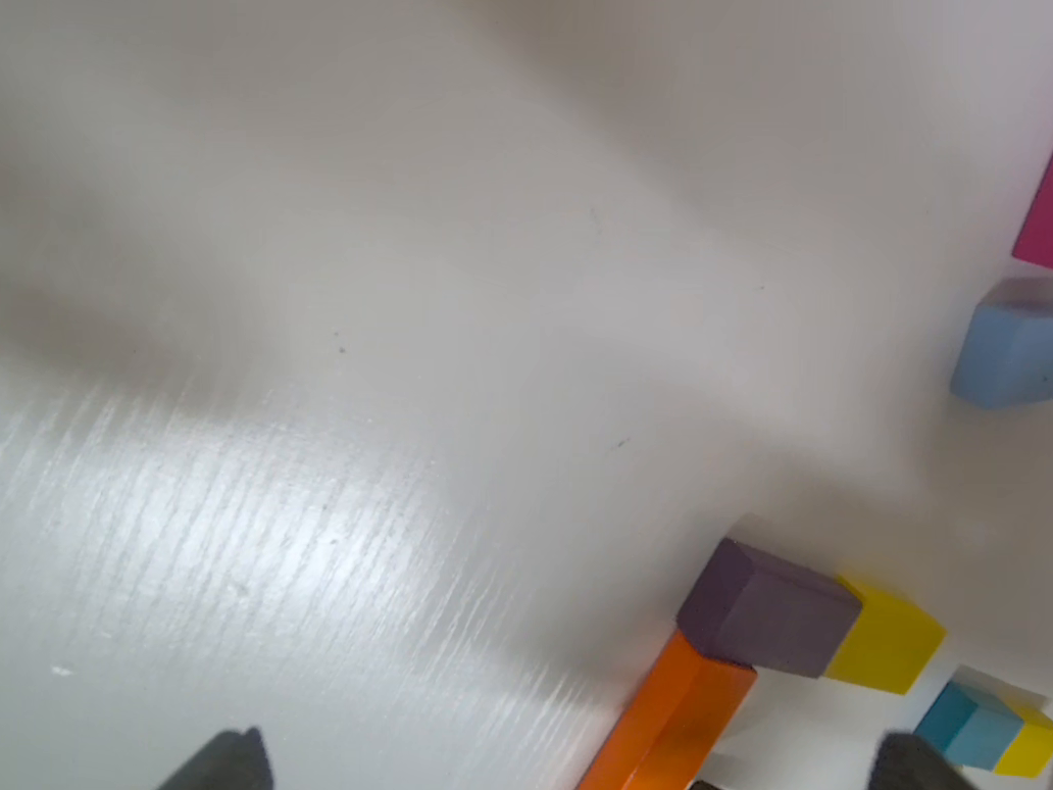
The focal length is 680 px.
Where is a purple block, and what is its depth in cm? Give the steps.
Location: (766, 615)
Edge pixels: (748, 664), (788, 561)
Span in the image = sqrt((788 - 748)**2 + (664 - 561)**2) = 110 px
True span ~ 3.2 cm
Depth = focal length * true span / span in the image = 680 * 3.2 / 110 = 19.8 cm
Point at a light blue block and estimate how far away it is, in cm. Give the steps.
Location: (1038, 347)
Edge pixels: (1036, 300), (1039, 401)
Span in the image = sqrt((1039 - 1036)**2 + (401 - 300)**2) = 101 px
True span ~ 3.1 cm
Depth = focal length * true span / span in the image = 680 * 3.1 / 101 = 20.9 cm
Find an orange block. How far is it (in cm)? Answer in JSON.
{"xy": [670, 726], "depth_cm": 20.1}
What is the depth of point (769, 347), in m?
0.18
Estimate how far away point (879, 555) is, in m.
0.24
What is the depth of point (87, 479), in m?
0.12
